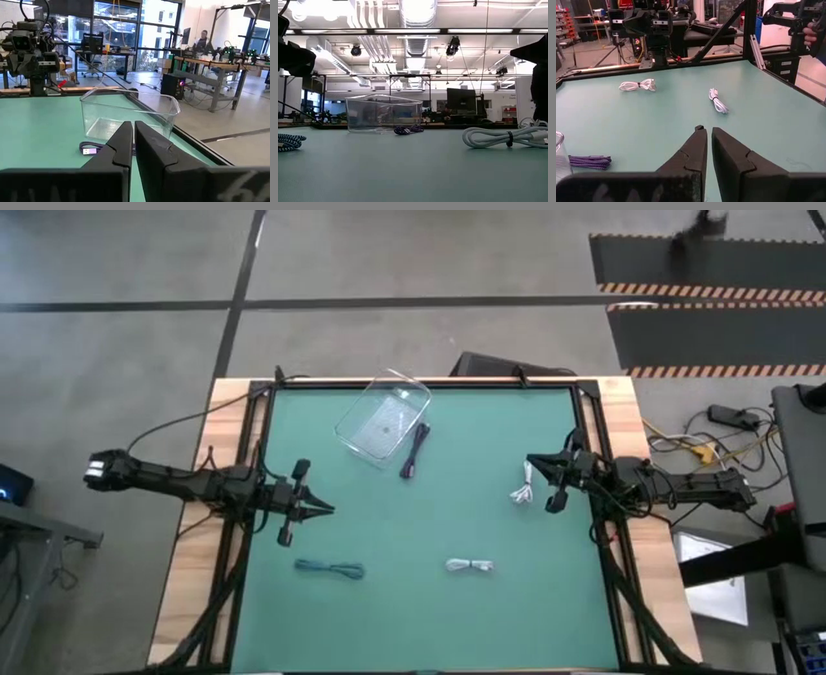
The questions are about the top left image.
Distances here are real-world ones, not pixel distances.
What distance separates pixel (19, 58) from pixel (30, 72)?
4.8 cm
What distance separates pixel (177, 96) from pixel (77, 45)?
249.5 cm
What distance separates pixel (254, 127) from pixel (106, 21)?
376.9 cm
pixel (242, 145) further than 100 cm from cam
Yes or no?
yes
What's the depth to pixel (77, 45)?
411.6 cm
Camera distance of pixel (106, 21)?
445.2 cm
